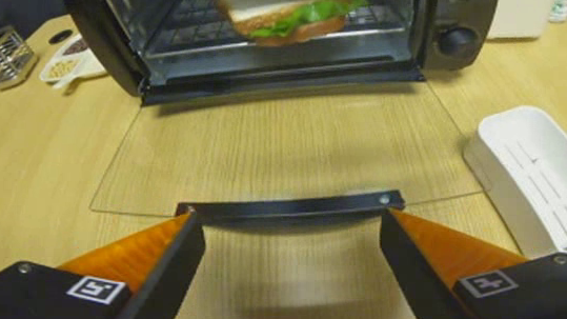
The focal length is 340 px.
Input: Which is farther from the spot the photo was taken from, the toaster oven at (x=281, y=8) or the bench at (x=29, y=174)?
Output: The bench.
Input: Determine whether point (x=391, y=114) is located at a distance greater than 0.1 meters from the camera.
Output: Yes.
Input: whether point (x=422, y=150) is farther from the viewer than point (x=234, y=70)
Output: No.
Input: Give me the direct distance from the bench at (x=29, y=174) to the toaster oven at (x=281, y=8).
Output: 0.357 meters.
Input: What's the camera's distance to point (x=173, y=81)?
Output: 0.330 meters.
